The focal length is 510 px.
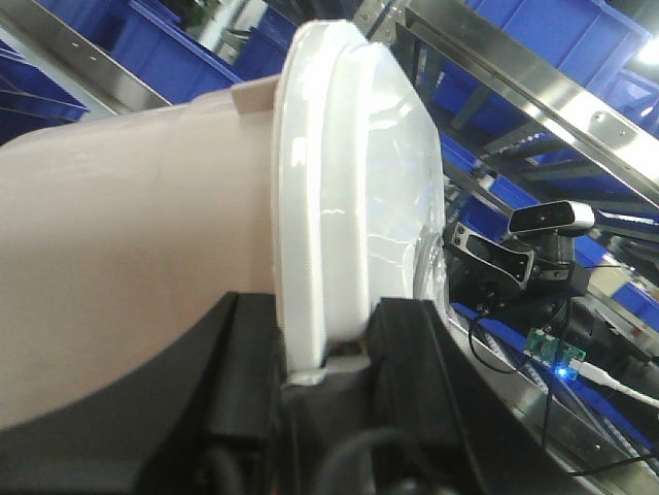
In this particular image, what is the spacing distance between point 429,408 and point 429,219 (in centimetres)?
10.9

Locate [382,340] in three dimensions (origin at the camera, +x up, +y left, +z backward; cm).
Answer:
(-2.1, -1.3, -9.5)

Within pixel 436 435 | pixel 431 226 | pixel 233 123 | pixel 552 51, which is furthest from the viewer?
pixel 552 51

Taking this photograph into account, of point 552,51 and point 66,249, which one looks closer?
point 66,249

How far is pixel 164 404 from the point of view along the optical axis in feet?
0.232

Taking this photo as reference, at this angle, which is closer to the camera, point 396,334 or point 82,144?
point 396,334

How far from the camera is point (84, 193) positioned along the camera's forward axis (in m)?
0.146

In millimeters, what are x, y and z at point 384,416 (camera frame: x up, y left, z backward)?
(-30, -11, -81)

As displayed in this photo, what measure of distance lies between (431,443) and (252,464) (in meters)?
0.025

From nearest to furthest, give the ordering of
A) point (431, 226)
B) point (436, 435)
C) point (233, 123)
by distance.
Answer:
1. point (436, 435)
2. point (233, 123)
3. point (431, 226)

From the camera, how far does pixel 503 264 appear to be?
0.441 meters

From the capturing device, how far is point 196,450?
0.238 ft

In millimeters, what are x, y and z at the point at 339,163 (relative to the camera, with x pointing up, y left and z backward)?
(13, -5, -105)

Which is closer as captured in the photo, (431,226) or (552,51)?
(431,226)

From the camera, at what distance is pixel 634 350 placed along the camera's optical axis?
0.534m

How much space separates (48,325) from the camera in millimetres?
144

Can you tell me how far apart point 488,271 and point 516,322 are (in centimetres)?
7.7

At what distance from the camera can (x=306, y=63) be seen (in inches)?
4.35

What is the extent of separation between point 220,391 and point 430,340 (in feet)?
0.129

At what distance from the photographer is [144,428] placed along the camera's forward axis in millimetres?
65

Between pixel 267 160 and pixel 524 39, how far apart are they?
1036 mm

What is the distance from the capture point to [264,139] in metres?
0.133

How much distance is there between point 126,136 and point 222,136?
0.119 ft
